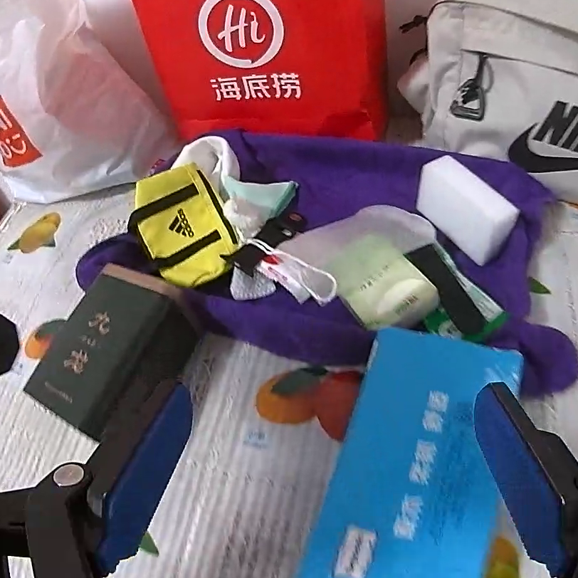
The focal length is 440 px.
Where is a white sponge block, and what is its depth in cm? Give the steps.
Position in the image: (466, 207)
Opposite edges: (420, 173), (504, 242)
Apparent span = sqrt((504 - 420)^2 + (242 - 173)^2) = 109 px
True span ≈ 8.6 cm
Distance = focal length * true span / apparent span = 440 * 8.6 / 109 = 34.7 cm
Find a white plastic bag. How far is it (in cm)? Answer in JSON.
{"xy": [39, 72], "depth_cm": 31.7}
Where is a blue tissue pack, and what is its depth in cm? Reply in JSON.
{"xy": [410, 485], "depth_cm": 19.1}
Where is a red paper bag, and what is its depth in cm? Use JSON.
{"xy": [261, 14], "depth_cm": 33.5}
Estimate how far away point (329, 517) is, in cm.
18.9
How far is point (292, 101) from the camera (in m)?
0.403
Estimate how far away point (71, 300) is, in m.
0.366
